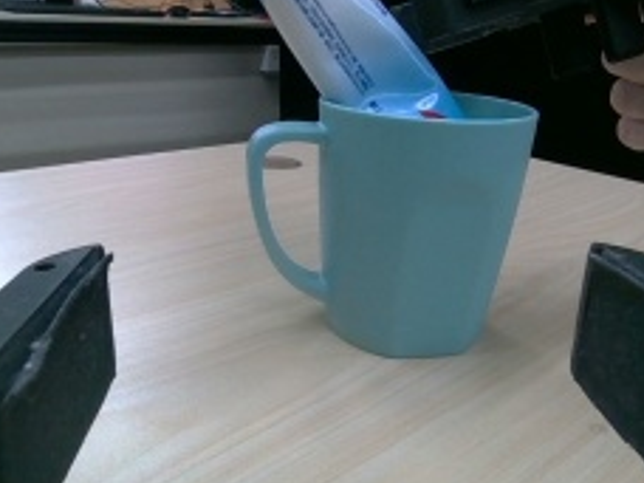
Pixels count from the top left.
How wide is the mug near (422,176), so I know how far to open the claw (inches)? About 4.3 in, judging by the image.
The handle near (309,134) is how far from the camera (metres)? 0.241 m.
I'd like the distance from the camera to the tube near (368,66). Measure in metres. 0.245 m.
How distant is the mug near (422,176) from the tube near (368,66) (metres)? Best guess: 0.053 m.
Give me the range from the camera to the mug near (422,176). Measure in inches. I'd estimate 8.9 in.
